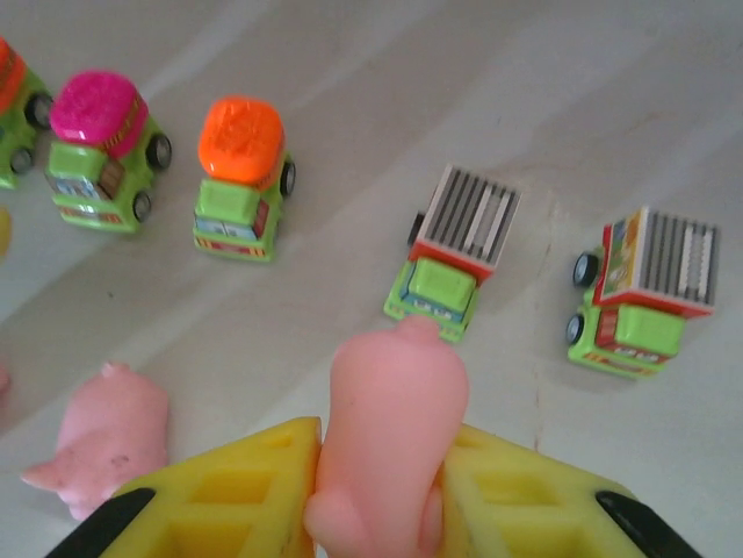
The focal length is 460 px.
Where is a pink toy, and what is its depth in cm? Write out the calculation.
Position in the image: (398, 380)
Endpoints: (327, 427), (447, 450)
Size in the image = √((447 - 327)² + (450 - 427)²) = 122 px
Real size ≈ 2.2 cm
Depth = focal length · real size / size in the image = 460 · 2.2 / 122 = 8.3 cm
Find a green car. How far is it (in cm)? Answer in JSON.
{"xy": [430, 287], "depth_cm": 14.3}
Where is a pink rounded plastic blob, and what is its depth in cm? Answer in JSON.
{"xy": [91, 107], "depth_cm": 15.2}
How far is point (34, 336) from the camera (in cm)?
16.8
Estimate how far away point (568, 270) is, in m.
0.17
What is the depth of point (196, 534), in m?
0.06
